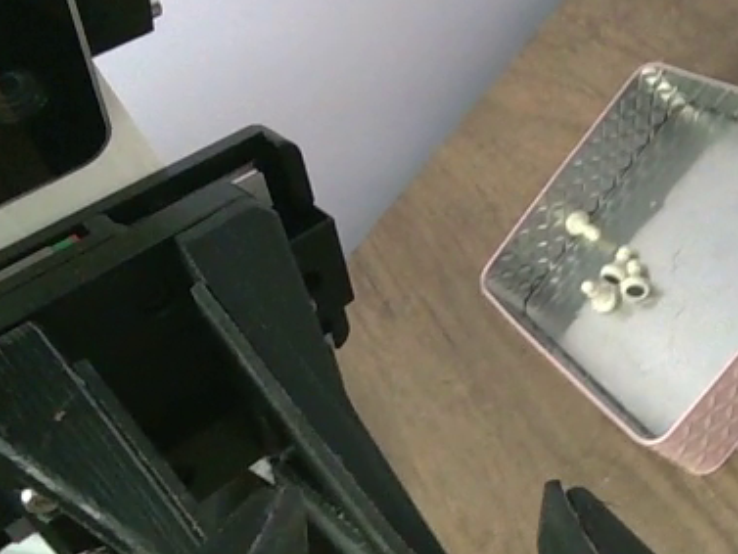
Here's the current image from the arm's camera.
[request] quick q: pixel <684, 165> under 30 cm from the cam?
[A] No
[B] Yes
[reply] [A]
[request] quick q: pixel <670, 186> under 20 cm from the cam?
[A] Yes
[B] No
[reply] [B]
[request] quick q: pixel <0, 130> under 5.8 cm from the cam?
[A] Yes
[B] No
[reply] [B]
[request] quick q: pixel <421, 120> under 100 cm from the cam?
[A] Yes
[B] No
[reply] [A]
